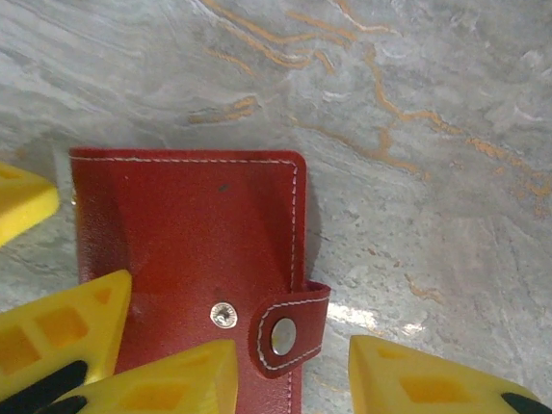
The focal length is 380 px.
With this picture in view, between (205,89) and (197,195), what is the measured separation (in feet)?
0.117

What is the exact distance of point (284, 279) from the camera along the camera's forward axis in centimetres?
11.5

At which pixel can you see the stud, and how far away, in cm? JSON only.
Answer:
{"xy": [223, 315], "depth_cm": 12.0}

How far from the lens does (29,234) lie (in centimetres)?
14.5

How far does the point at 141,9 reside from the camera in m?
0.122

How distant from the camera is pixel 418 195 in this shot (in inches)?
4.73

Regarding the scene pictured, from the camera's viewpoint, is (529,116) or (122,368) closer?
(529,116)

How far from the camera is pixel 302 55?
0.384 ft

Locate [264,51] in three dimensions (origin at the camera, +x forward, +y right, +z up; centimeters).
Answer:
(11.8, -0.4, 4.9)

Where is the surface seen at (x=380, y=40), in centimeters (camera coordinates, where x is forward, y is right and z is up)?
(11.3, 3.1, 5.0)

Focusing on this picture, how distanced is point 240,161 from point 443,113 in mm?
64

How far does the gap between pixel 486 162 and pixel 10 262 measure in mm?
176

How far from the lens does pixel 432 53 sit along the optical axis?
111 mm

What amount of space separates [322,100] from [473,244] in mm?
68

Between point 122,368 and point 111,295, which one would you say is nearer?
point 111,295

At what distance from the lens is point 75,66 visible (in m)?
0.129

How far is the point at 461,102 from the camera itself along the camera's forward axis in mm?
113
